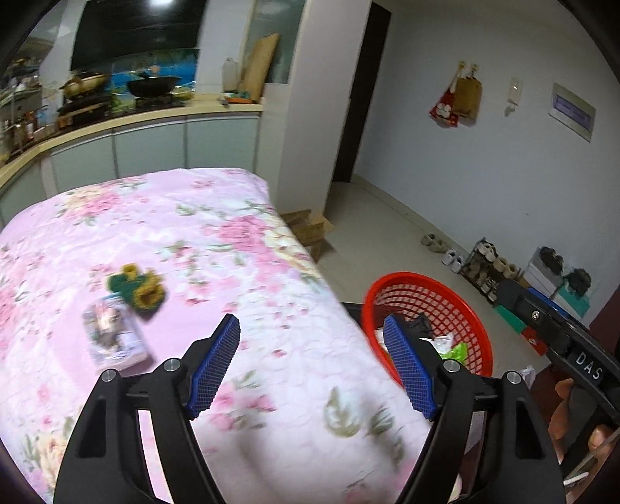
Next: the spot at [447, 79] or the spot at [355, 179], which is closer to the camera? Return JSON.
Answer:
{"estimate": "spot at [447, 79]"}
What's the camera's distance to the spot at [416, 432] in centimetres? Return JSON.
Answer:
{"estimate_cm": 14.8}
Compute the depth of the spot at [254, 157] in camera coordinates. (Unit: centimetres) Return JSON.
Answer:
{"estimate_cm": 118.9}
